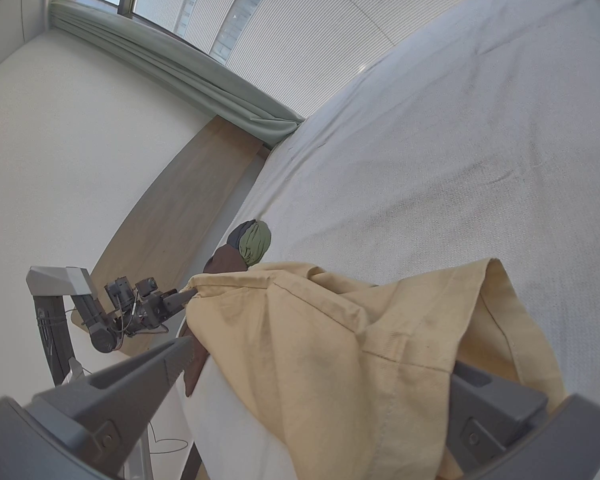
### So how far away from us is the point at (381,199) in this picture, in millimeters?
267 mm from the camera.

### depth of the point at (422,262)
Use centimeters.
17.8 cm or so.

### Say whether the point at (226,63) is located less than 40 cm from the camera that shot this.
No

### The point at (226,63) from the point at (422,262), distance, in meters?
About 1.498 m apart.

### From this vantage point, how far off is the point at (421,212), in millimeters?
204 mm or so.

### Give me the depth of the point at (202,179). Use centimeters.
I'd estimate 107.2 cm.

